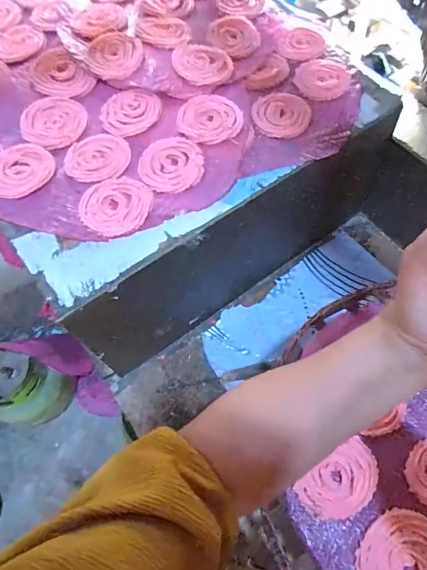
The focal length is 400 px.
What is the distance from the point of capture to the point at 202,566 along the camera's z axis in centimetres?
22.1

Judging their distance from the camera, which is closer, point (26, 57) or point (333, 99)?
point (333, 99)

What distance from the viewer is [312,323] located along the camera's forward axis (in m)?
0.42

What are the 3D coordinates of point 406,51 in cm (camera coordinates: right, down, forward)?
(39.9, -48.0, 79.0)

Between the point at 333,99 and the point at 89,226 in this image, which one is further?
the point at 333,99

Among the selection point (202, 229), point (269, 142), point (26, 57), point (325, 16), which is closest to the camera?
point (202, 229)

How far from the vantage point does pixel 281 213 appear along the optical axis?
25.75 inches

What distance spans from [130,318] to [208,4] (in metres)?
0.51

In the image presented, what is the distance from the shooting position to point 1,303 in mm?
1436

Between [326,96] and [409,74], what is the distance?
0.37 meters

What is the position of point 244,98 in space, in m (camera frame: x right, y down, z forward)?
(0.044, -0.251, 0.540)

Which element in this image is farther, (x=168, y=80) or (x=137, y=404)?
(x=137, y=404)

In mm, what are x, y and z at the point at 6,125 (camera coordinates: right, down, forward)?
(-260, -204, 547)

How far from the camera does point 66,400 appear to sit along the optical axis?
132.7 cm

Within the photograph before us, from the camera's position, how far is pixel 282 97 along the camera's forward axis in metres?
0.55

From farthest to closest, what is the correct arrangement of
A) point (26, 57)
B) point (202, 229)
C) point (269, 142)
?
point (26, 57), point (269, 142), point (202, 229)

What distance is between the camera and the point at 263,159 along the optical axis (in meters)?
0.50

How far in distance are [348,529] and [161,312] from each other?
0.41m

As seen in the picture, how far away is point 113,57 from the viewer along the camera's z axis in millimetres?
568

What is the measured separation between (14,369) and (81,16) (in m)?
0.97

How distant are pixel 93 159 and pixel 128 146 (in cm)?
4.5

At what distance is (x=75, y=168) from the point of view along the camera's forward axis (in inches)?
19.80

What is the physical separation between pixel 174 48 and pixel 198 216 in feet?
0.89
